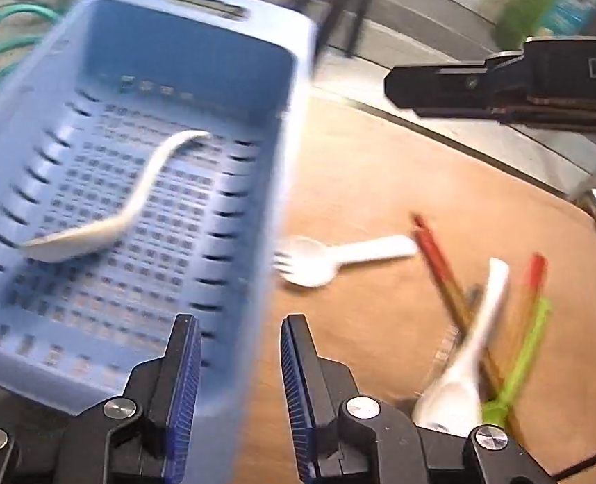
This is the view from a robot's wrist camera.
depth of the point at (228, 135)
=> 33.0 cm or so.
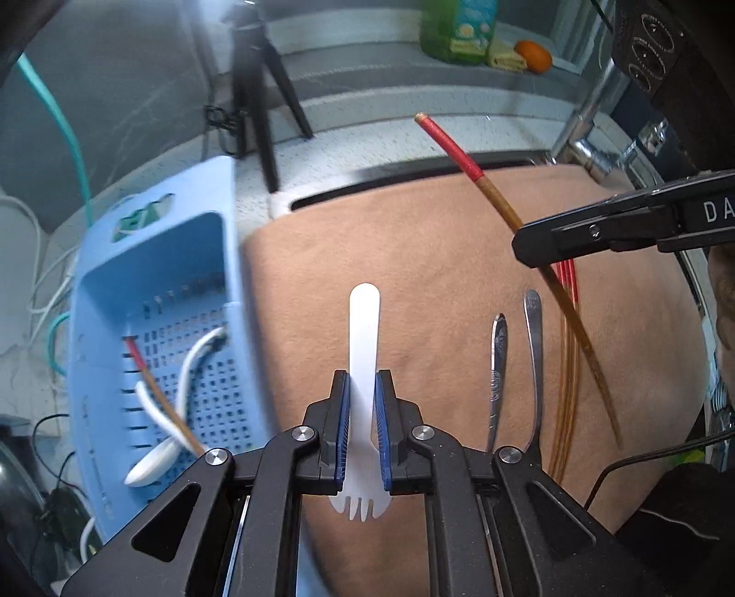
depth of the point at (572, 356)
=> 17.7 cm or so.
